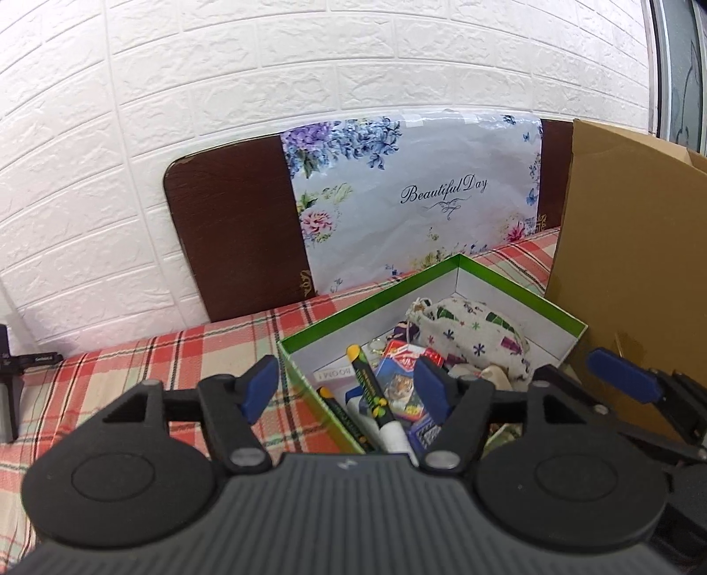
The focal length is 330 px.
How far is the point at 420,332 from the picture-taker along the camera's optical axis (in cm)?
33.7

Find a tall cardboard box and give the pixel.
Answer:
(632, 247)

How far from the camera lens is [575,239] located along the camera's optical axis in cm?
30.5

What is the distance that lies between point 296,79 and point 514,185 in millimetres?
422

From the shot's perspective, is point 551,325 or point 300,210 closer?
point 551,325

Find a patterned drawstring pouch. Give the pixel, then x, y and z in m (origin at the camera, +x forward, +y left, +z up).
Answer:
[469,325], at (0.300, -0.120, -0.039)

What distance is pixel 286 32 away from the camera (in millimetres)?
333

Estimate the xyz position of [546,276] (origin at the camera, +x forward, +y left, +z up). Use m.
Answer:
(0.479, -0.339, 0.015)

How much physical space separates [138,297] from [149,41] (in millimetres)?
378

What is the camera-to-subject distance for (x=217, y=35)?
30.7 centimetres

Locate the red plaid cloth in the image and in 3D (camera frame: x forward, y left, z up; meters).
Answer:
(146,367), at (0.406, 0.285, -0.119)

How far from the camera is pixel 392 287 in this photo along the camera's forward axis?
1.286 feet

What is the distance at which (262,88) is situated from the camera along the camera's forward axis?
14.38 inches

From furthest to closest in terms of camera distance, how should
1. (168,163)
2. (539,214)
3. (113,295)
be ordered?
(539,214)
(113,295)
(168,163)

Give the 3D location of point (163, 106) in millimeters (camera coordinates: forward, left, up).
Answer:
(333, 231, 229)

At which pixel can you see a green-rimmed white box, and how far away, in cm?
[522,291], 36.8 cm

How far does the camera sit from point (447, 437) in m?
0.067

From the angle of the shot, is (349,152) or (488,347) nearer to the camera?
(488,347)

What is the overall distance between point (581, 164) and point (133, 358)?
638mm

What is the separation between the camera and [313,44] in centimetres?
35.3

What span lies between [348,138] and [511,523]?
443mm
